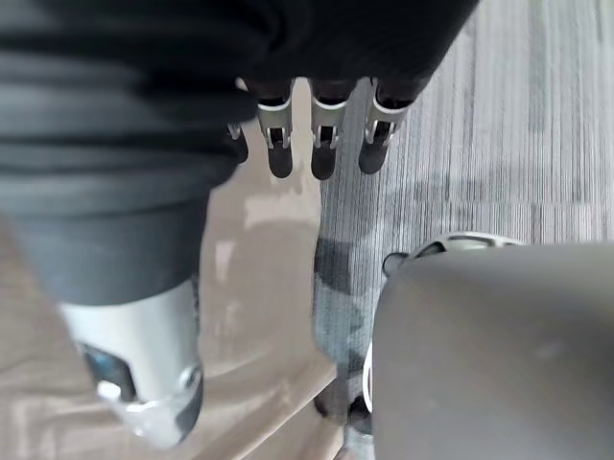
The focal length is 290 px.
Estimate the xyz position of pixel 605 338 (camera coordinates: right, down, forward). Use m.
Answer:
(0.098, 0.031, 0.090)

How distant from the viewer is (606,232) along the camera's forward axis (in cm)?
60.0

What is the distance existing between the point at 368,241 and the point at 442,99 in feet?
1.109

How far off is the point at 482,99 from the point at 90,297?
76.7 centimetres

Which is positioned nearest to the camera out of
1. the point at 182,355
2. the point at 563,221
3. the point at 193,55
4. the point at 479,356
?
the point at 193,55

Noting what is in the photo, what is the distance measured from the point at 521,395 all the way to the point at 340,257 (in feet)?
1.703

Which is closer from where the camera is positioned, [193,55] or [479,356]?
[193,55]

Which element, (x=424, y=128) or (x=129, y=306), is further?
(x=424, y=128)

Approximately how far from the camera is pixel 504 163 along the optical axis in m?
0.608

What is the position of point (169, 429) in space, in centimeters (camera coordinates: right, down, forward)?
(-3.7, 5.4, 8.3)

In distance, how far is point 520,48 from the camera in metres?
0.607

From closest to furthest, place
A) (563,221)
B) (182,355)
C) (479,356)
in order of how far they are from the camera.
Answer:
(182,355) < (479,356) < (563,221)

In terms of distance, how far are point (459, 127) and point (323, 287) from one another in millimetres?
442

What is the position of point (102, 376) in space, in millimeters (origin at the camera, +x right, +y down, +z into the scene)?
(-45, 31, 67)

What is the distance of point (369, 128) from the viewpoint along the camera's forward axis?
13.3cm

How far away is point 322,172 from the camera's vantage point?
6.69 inches

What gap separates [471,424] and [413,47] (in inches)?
5.11

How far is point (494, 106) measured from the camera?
24.01 inches

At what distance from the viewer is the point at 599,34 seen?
0.600 m

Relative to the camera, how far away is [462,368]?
0.124 m

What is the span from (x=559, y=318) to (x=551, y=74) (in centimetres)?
76.8

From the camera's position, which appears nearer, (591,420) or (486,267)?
(591,420)

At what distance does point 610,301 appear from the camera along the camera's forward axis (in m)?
0.101
